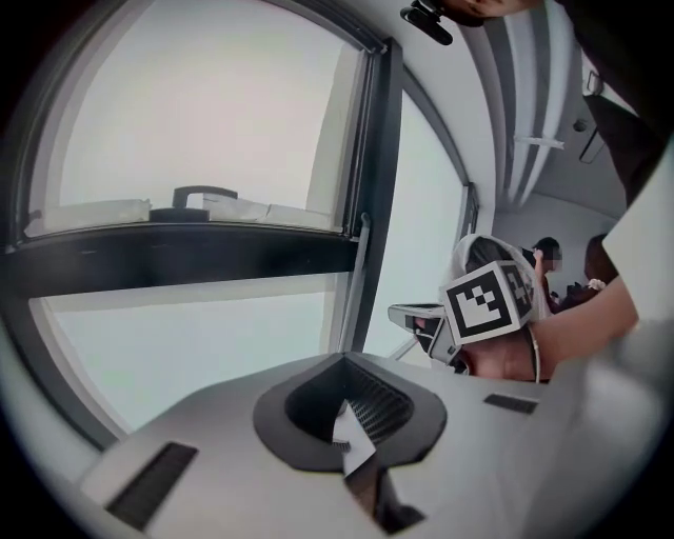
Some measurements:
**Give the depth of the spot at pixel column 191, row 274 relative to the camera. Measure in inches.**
~8.6 in

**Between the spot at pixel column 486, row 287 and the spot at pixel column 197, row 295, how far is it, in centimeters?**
~46.3 cm

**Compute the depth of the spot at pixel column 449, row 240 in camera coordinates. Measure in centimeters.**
~131.2 cm

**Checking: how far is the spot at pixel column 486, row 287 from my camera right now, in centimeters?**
~11.4 cm

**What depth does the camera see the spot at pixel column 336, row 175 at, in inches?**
~16.7 in

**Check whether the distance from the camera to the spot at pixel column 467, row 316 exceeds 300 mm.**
no

